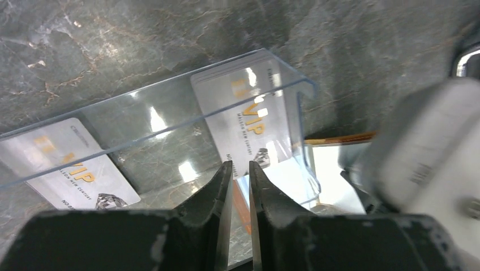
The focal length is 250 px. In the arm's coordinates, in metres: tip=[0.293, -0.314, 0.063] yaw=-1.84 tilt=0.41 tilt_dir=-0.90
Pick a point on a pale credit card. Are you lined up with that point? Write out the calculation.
Pale credit card: pixel (87, 186)
Spot straight below the gripper: (224, 126)
Error right in the image: about -0.110 m
Error up in the image: about -0.040 m
Image right, in the arm's axes = (cos(yaw), sin(yaw)) = (cos(-1.84), sin(-1.84)) = (-0.266, -0.964)
Image up, in the arm's axes = (-sin(yaw), cos(yaw)) = (0.964, -0.266)
Move = error right * image right + error up * image up = -0.110 * (-0.266, -0.964) + (-0.040) * (0.964, -0.266) = (-0.009, 0.117) m
Goal = tip + move = (0.293, -0.314) + (-0.009, 0.117) = (0.284, -0.197) m
Distance to move = sqrt((-0.009)^2 + 0.117^2) = 0.117 m
Lined up (within 0.02 m)? 0.117 >= 0.02, so no
